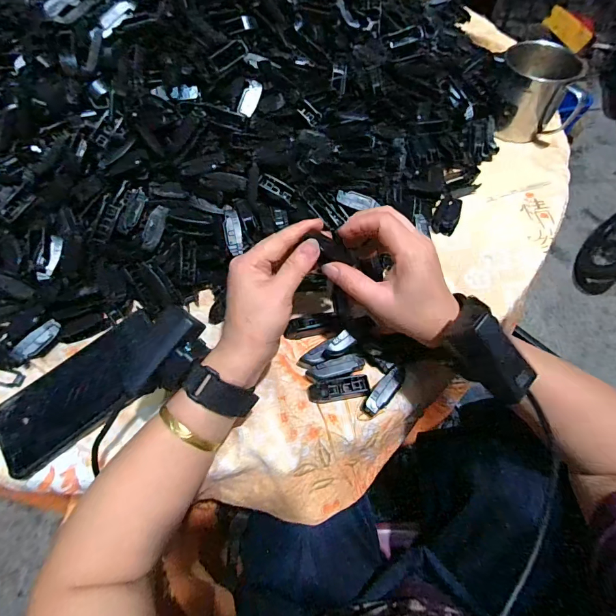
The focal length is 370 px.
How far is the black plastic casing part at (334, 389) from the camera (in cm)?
34.5
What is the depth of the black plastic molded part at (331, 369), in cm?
34.9
